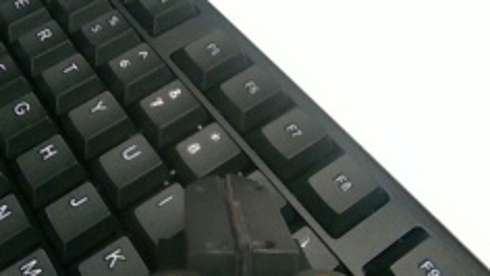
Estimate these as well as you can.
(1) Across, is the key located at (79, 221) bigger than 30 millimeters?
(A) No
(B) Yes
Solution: A
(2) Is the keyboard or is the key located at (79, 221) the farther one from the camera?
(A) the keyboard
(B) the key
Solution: A
